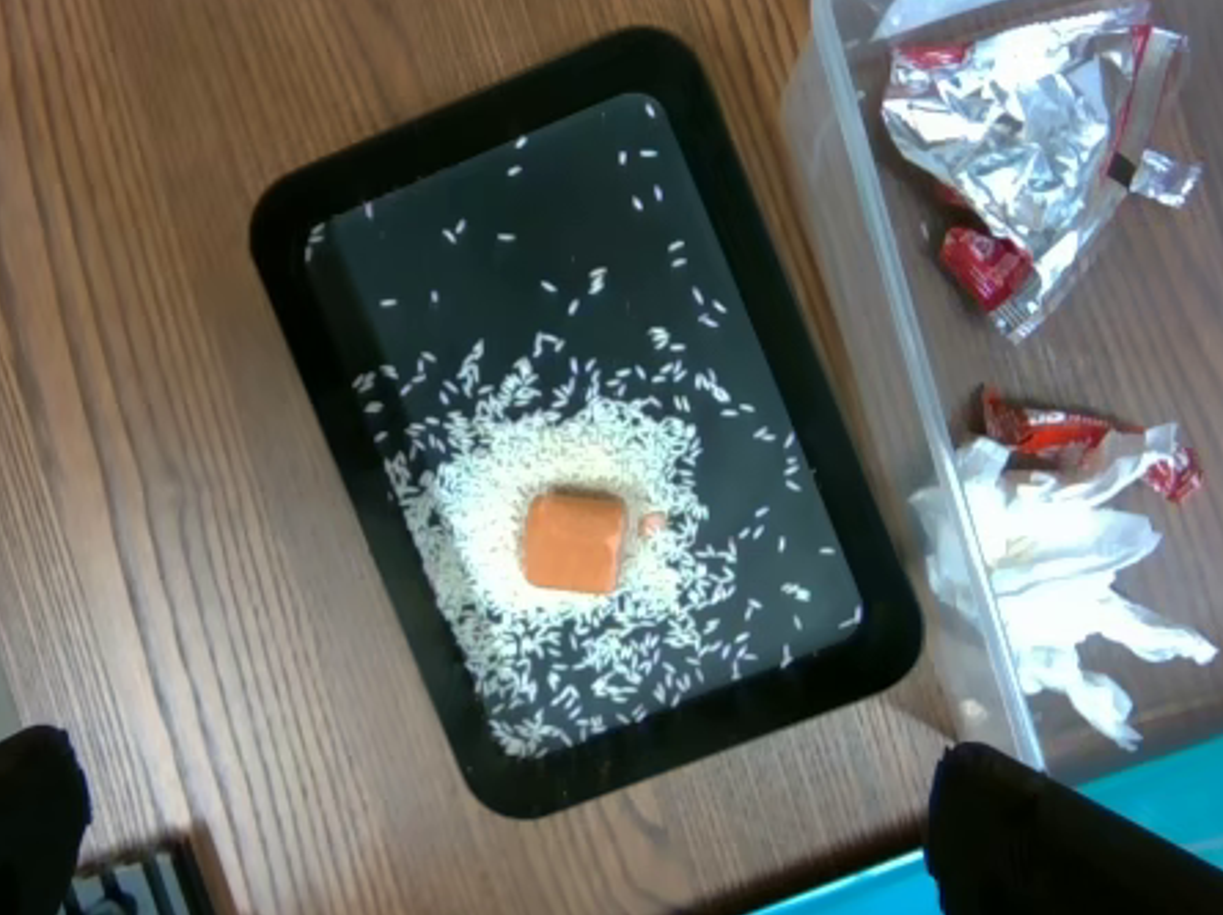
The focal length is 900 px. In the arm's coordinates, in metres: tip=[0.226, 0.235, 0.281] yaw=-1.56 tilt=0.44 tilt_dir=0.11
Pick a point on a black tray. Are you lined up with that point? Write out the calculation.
Black tray: pixel (781, 707)
Spot straight below the gripper: (534, 535)
Gap right in the image ≈ 0.103 m
Gap up in the image ≈ -0.072 m
Image right, in the arm's axes = (cos(yaw), sin(yaw)) = (cos(-1.56), sin(-1.56)) = (0.011, -1.000)
Image up, in the arm's axes = (-sin(yaw), cos(yaw)) = (1.000, 0.011)
Move = gap right * image right + gap up * image up = 0.103 * (0.011, -1.000) + (-0.072) * (1.000, 0.011) = (-0.071, -0.104) m
New position = tip + move = (0.226, 0.235) + (-0.071, -0.104) = (0.155, 0.131) m
Length of the move = sqrt((-0.071)^2 + (-0.104)^2) = 0.126 m
Lined up (within 0.02 m)? 0.126 >= 0.02, so no
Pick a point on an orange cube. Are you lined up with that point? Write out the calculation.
Orange cube: pixel (573, 539)
Spot straight below the gripper: (534, 535)
Gap right in the image ≈ 0.015 m
Gap up in the image ≈ -0.001 m
Image right, in the arm's axes = (cos(yaw), sin(yaw)) = (cos(-1.56), sin(-1.56)) = (0.011, -1.000)
Image up, in the arm's axes = (-sin(yaw), cos(yaw)) = (1.000, 0.011)
Move = gap right * image right + gap up * image up = 0.015 * (0.011, -1.000) + (-0.001) * (1.000, 0.011) = (-0.001, -0.015) m
New position = tip + move = (0.226, 0.235) + (-0.001, -0.015) = (0.225, 0.220) m
Length of the move = sqrt((-0.001)^2 + (-0.015)^2) = 0.015 m
Lined up (within 0.02 m)? 0.015 < 0.02, so yes
